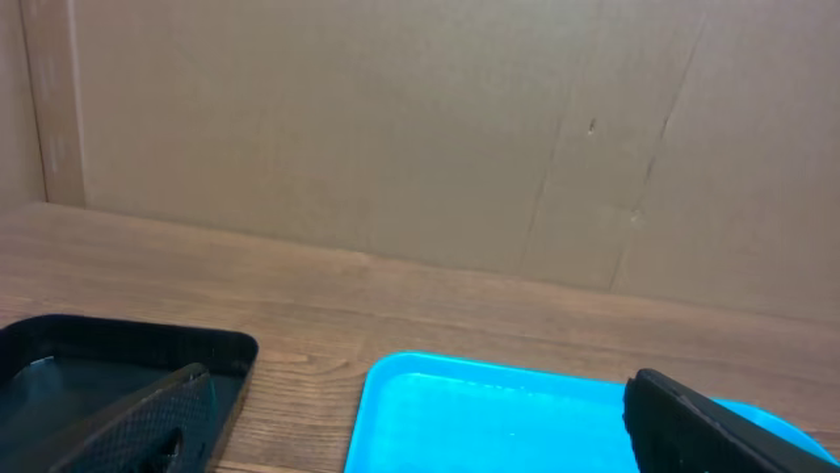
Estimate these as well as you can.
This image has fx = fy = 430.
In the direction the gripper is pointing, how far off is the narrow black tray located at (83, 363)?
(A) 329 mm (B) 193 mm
B
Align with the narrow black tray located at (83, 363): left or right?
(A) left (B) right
A
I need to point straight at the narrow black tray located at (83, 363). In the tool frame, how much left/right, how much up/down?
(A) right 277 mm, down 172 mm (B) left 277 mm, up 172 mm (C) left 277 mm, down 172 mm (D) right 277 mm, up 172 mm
C
